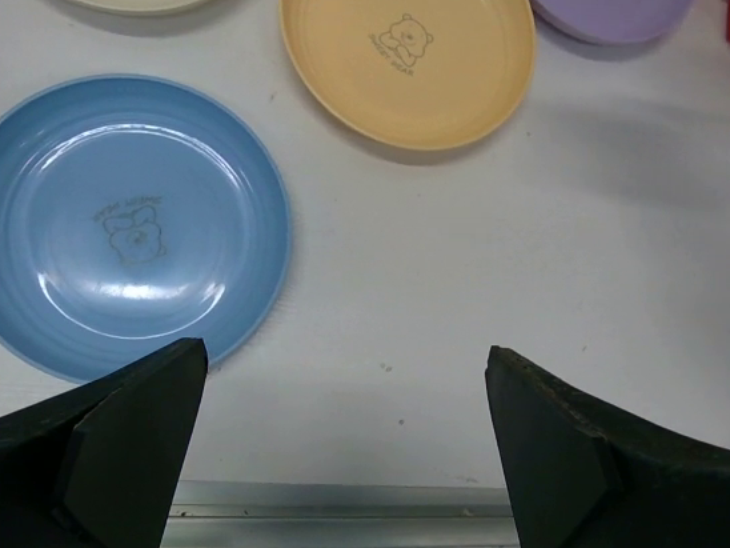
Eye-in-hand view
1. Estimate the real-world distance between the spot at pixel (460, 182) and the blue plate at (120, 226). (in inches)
9.6
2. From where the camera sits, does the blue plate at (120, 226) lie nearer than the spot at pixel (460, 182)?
yep
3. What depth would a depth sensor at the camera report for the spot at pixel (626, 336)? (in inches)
16.6
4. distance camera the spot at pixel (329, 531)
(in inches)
13.8
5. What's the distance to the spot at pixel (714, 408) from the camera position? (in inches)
17.0
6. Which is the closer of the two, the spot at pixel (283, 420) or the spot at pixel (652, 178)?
spot at pixel (283, 420)
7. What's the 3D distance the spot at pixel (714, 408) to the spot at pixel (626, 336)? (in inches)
4.1
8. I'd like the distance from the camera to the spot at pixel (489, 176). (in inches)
16.3
